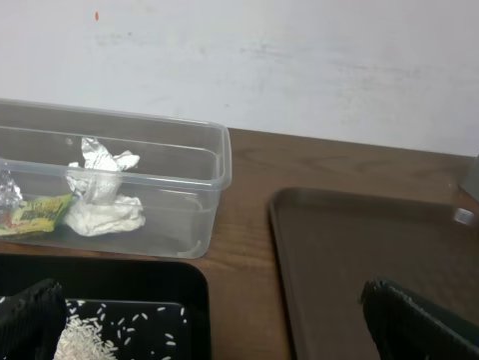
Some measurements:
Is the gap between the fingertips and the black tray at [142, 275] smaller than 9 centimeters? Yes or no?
no
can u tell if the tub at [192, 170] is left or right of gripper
left
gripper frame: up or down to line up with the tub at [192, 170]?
down
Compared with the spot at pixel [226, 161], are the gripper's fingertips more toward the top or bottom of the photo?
bottom
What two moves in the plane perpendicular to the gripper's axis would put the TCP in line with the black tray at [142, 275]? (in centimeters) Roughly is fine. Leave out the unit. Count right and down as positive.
-6, 12
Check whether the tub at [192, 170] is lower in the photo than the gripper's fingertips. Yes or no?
no
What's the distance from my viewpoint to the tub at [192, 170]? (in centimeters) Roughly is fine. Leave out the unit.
39
